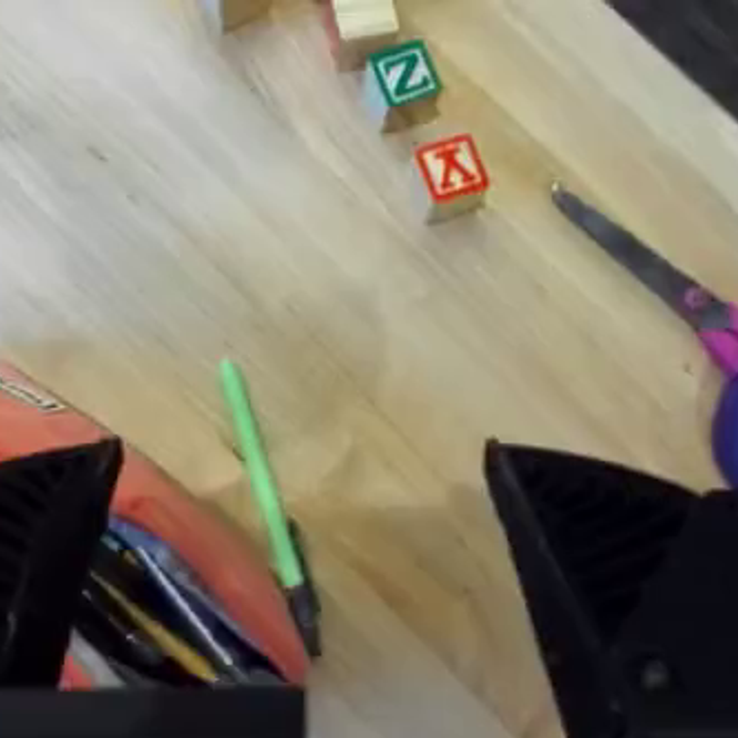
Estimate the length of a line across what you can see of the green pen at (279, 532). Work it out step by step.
Actual size ≈ 14.8 cm
Opposite edges: (224, 359), (319, 655)
Size in the image = sqrt((319 - 224)^2 + (655 - 359)^2) = 311 px
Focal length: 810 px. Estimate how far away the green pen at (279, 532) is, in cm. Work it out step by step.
Distance = focal length * actual size / size in the image = 810 * 14.8 / 311 = 38.5 cm
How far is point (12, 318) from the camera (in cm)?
40.4
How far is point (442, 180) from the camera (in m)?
0.391
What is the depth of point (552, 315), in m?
0.414
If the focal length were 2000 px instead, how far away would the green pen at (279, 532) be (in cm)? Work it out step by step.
Distance = focal length * actual size / size in the image = 2000 * 14.8 / 311 = 95.2 cm
